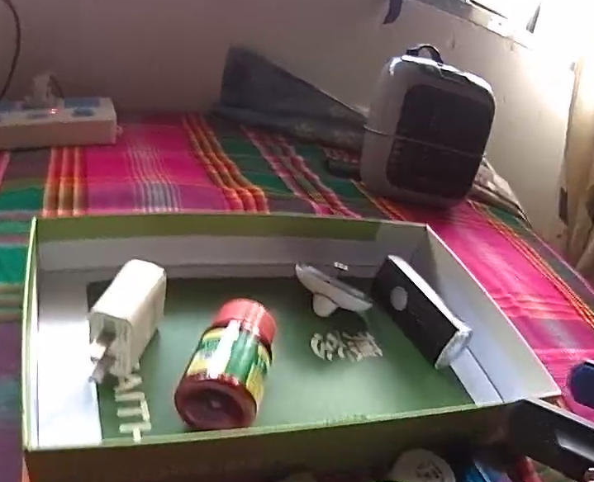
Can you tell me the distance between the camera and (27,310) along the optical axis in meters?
0.18

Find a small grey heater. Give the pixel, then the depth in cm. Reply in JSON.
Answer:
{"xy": [426, 129], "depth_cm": 43.7}

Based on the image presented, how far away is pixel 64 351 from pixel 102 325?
34 mm

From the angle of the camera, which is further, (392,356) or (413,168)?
(413,168)

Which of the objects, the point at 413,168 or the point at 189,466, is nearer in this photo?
the point at 189,466

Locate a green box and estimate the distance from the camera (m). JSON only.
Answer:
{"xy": [170, 459], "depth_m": 0.146}

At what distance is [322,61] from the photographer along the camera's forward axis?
22.86 inches

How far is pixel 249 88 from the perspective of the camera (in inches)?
21.86

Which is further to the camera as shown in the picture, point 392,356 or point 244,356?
point 392,356

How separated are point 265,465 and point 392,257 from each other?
0.529ft

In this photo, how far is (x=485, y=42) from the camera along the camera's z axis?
63.6 cm

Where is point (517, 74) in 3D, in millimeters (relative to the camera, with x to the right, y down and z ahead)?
(324, -260, 675)

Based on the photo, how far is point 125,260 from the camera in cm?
26.5

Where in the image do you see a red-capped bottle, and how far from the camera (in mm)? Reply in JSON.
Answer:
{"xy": [228, 372], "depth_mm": 180}

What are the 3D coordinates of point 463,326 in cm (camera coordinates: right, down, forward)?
(9.0, 4.1, 26.0)

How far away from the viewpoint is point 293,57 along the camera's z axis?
1.865 feet

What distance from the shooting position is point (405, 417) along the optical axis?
0.588 ft

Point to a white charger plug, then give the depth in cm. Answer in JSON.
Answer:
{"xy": [129, 314], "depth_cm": 18.9}

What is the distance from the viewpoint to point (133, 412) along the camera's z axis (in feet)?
0.61

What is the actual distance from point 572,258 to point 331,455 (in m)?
0.57

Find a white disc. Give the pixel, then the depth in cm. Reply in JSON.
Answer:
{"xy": [426, 475], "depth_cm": 17.9}

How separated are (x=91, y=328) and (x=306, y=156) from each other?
357mm
